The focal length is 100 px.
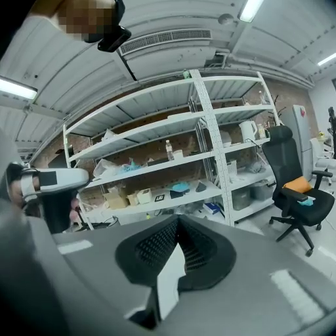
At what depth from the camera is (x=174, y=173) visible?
5.197 feet

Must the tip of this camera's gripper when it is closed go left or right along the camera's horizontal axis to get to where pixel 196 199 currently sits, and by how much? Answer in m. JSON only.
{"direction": "right", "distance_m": 0.284}

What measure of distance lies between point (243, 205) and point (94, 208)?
2.185 m

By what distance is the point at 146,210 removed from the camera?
103.4 cm

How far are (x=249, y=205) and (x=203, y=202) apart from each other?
657mm

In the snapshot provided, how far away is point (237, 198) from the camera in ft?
3.212

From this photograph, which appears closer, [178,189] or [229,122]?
[178,189]

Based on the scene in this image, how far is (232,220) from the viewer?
0.920 meters

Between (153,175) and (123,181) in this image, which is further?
(153,175)

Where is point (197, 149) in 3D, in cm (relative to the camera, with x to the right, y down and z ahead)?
(46.7, -29.6, 148.8)

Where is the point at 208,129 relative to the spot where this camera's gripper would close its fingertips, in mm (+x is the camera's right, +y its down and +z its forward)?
(386, -430, 753)

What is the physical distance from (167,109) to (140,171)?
106.3 cm

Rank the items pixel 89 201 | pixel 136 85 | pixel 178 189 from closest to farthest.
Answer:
pixel 178 189 → pixel 136 85 → pixel 89 201

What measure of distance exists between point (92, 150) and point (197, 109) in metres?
1.593

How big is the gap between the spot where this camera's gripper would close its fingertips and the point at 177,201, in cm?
93.7

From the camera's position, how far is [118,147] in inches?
55.86

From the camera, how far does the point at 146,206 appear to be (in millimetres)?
1068

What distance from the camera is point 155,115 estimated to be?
1.485 metres

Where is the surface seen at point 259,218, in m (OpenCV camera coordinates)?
(1.145, 0.654, 0.871)

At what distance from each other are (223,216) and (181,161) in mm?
883

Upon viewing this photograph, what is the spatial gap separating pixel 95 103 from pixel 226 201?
8.910 ft

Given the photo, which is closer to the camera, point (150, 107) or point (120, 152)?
point (150, 107)

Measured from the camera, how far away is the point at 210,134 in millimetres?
863

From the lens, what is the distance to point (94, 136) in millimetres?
1614

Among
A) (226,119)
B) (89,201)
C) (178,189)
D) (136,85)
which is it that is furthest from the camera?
(89,201)

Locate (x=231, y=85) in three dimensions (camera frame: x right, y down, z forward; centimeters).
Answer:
(78.8, -106.9, 88.8)

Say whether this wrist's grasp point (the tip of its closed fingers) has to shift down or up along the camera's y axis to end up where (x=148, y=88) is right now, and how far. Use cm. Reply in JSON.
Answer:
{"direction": "up", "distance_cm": 87.3}
